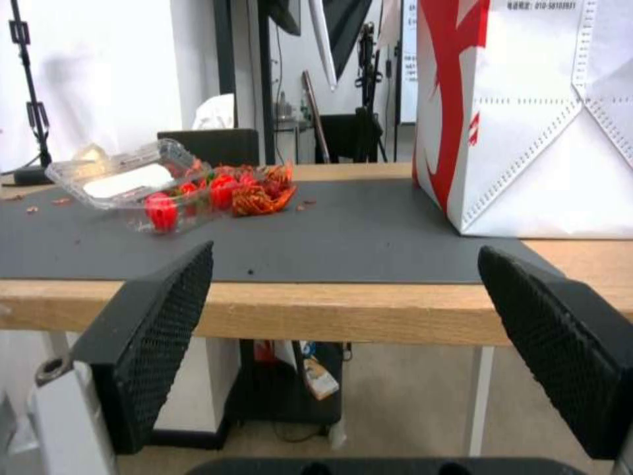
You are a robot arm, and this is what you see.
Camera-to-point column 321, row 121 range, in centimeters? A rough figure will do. 278 centimeters
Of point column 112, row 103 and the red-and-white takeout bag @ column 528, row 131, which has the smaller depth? the red-and-white takeout bag @ column 528, row 131
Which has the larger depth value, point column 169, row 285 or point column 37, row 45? point column 37, row 45
